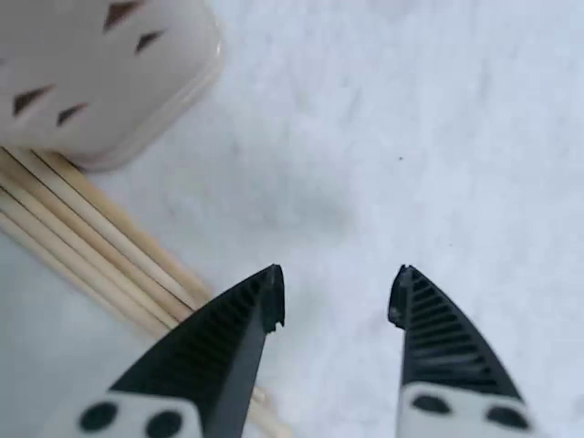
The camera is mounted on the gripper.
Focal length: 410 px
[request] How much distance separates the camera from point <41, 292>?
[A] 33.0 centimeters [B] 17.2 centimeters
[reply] B
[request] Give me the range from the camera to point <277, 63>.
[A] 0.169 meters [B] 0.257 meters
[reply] A
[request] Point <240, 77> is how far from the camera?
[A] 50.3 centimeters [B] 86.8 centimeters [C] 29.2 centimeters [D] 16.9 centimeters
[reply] D
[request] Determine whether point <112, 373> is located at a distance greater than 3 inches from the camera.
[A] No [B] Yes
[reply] B
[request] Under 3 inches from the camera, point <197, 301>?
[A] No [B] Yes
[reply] A
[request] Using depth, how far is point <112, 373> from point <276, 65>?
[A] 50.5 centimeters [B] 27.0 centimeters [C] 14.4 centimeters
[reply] C
